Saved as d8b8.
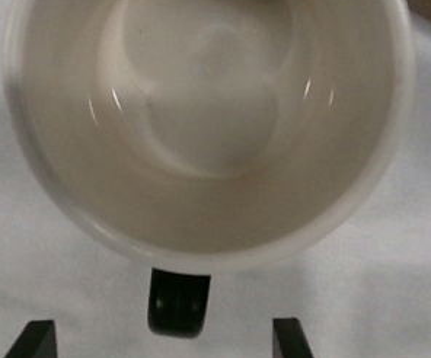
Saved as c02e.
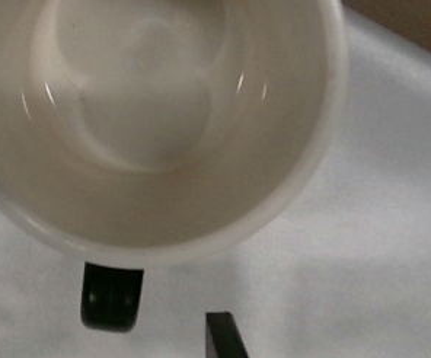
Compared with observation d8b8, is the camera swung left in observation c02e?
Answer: No.
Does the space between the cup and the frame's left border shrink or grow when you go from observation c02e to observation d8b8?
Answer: Grow.
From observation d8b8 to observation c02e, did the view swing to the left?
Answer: No.
